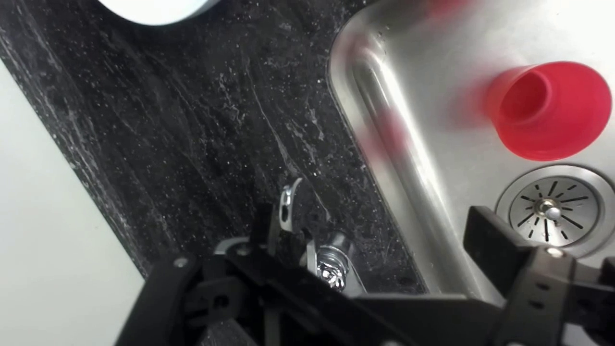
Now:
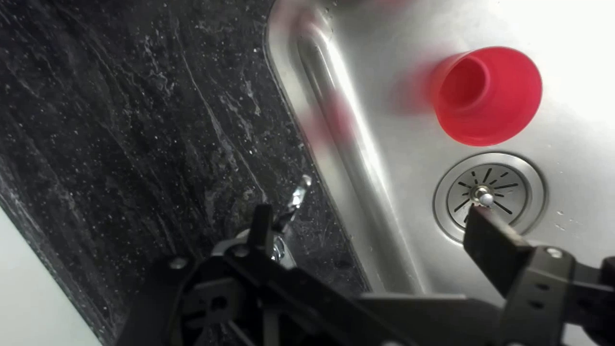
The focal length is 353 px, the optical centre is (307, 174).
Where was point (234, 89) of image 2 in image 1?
[299, 117]
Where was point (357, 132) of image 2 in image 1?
[413, 149]
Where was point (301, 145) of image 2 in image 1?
[363, 166]
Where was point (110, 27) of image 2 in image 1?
[190, 68]
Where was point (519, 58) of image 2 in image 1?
[584, 71]
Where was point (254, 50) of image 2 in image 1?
[318, 81]
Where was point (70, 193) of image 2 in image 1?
[163, 216]
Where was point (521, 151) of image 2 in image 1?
[591, 163]
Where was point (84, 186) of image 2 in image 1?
[173, 209]
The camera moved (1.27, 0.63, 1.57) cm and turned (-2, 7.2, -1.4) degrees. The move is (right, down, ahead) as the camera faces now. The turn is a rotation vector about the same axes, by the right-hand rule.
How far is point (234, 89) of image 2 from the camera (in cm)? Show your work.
Match in image 1: (299, 117)
Lens distortion: small
With the camera's turn undone = (299, 117) rotated by (2, -7.2, 1.4) degrees = (256, 103)
Parallax in x = 256 − 234 = 22 px
Pixels from centre = 256 − 307 = -51 px
Depth = (focal length × move right − pixels from centre × move ahead) ÷ parallax = (353 × 1.27 − (-51) × 1.57) ÷ 22 = (448.31 − (-80.07)) ÷ 22 = 528.38 ÷ 22 = 24.0 cm
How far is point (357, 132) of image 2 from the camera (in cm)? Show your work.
Match in image 1: (413, 149)
Lens distortion: small
With the camera's turn undone = (413, 149) rotated by (2, -7.2, 1.4) degrees = (367, 139)
Parallax in x = 367 − 357 = 10 px
Pixels from centre = 367 − 307 = 60 px
Depth = (focal length × move right − pixels from centre × move ahead) ÷ parallax = (353 × 1.27 − 60 × 1.57) ÷ 10 = (448.31 − 94.2) ÷ 10 = 354.11 ÷ 10 = 35.4 cm
